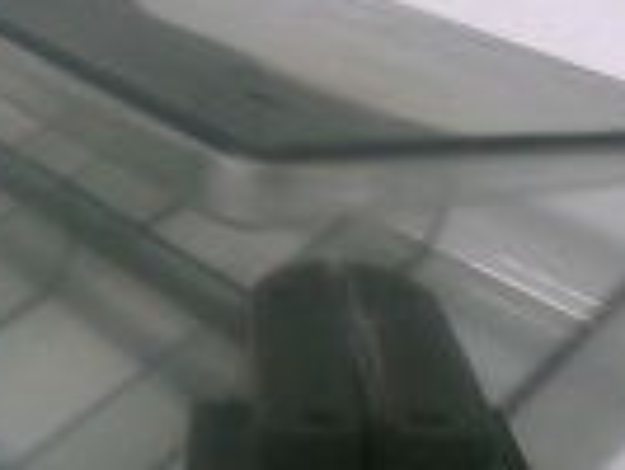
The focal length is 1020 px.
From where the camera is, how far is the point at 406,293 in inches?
4.21

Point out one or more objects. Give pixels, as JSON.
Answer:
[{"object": "lid", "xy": [199, 16]}]

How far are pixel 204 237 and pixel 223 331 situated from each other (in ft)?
0.106

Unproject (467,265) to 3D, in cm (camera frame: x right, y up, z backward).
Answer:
(3.4, -0.7, -22.8)

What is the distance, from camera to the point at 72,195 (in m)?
0.258

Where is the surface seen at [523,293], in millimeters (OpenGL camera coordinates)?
(45, -13, -220)

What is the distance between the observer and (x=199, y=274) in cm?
23.2

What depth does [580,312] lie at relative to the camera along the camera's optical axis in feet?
0.704

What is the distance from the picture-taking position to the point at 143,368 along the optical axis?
21.1 centimetres

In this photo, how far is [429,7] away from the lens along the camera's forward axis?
32.0 cm

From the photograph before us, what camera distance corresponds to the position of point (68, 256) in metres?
0.240

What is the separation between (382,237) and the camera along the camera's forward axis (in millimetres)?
236
